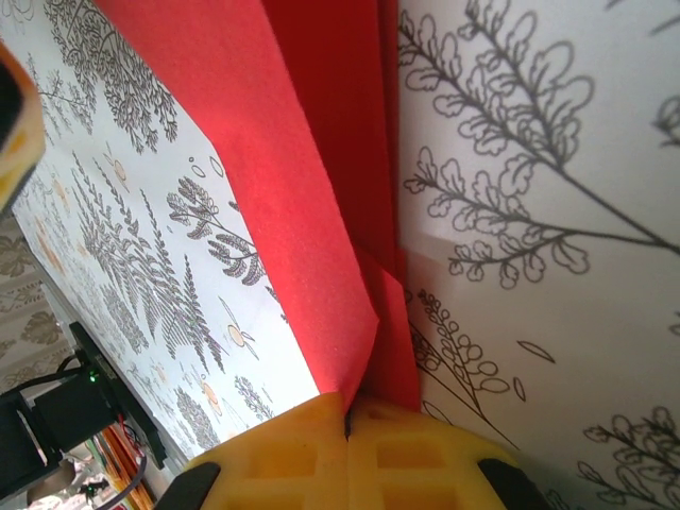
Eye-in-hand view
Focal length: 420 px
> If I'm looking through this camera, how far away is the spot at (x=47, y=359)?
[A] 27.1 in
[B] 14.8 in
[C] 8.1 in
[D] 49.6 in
[A]
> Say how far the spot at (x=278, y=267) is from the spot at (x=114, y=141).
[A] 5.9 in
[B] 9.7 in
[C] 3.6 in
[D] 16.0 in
[C]
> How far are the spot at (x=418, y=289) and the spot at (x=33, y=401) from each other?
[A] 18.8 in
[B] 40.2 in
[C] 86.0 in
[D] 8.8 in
[A]
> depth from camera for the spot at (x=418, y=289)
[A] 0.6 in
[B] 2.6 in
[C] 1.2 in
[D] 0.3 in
[B]
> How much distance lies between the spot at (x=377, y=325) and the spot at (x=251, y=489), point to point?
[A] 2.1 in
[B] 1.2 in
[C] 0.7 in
[B]
